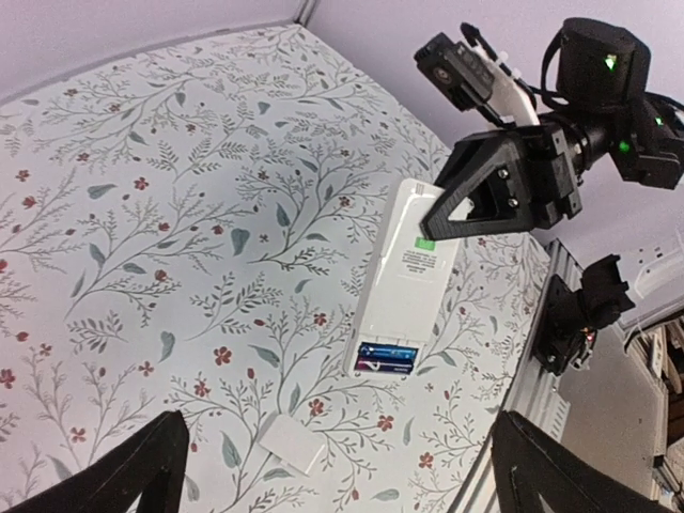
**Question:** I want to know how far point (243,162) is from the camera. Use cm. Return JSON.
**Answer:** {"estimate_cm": 41.7}

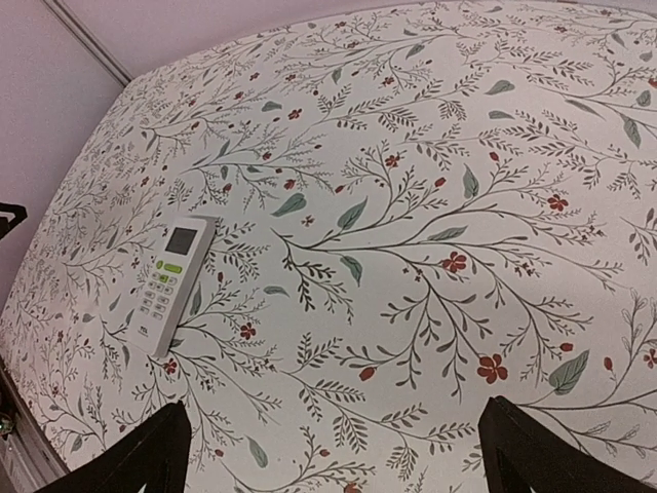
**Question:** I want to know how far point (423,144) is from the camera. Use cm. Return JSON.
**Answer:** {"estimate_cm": 28.3}

